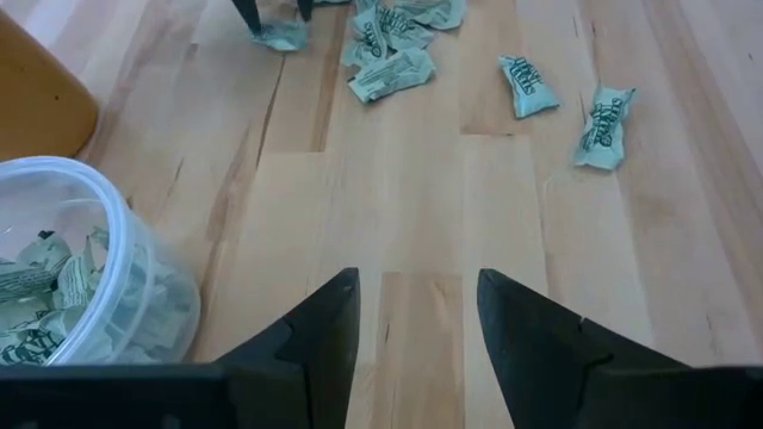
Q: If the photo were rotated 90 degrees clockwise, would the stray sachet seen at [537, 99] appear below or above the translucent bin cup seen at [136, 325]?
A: below
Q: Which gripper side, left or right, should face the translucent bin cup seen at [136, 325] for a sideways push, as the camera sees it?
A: left
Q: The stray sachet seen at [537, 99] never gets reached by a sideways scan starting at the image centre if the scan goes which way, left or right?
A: left
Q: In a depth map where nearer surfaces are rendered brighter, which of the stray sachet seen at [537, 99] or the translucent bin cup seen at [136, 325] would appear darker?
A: the stray sachet
